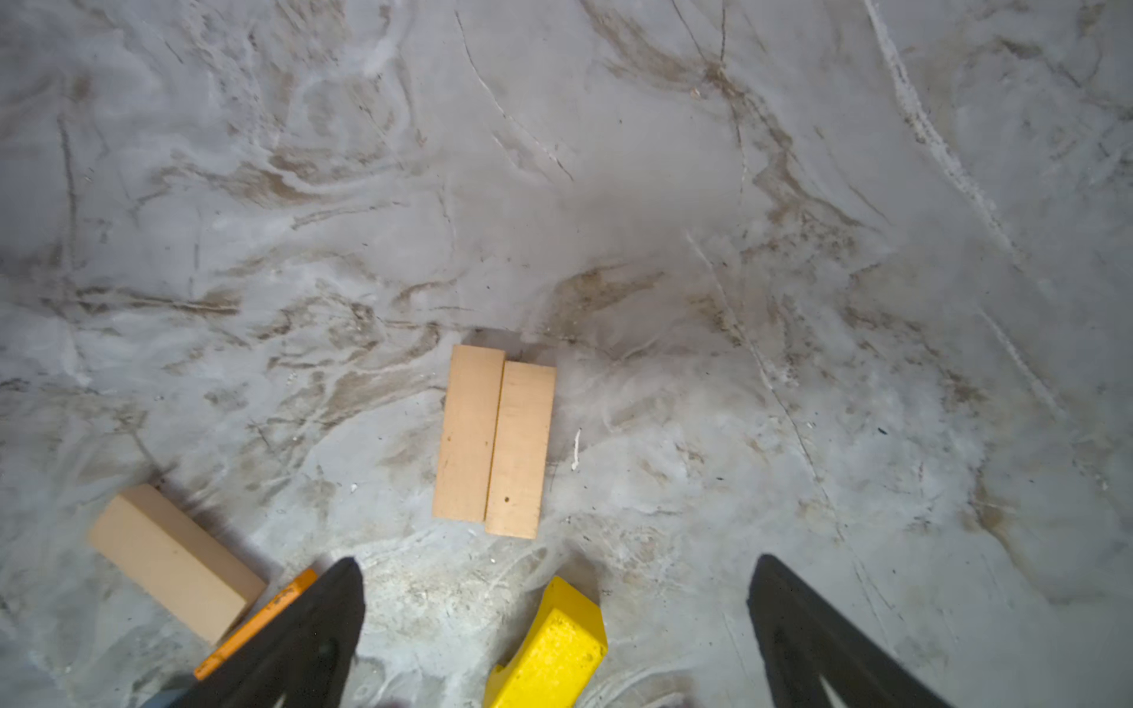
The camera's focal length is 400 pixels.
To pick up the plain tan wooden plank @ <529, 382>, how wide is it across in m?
About 0.024 m

